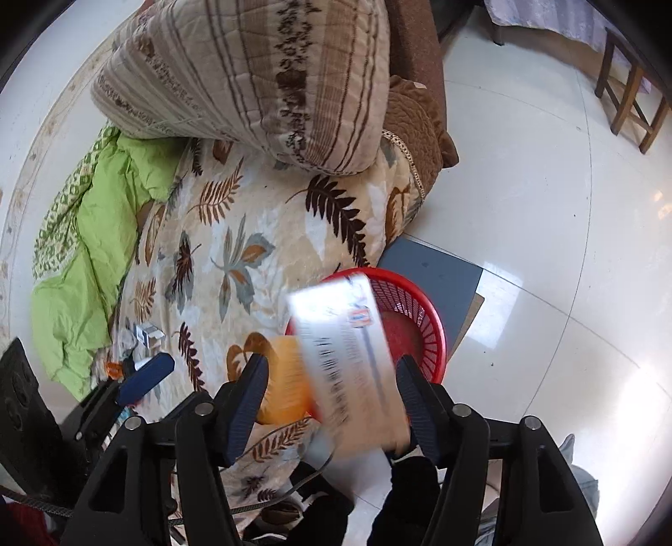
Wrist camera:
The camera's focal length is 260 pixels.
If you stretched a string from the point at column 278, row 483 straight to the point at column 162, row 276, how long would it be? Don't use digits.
twenty-four inches
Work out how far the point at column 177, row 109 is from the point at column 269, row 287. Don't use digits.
fifteen inches
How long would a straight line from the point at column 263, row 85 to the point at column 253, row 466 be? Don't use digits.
twenty-four inches
